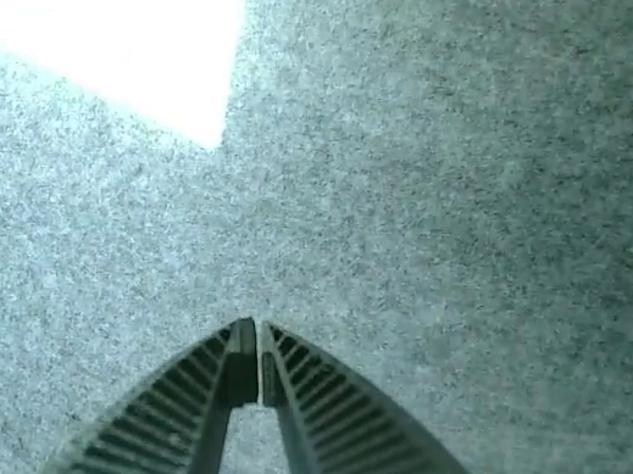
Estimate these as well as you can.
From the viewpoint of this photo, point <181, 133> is 265 millimeters away.
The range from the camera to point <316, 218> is 261 millimeters.
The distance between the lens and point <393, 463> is 86 millimeters.
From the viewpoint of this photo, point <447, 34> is 253 millimeters away.
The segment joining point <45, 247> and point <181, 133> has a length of 90 millimeters.
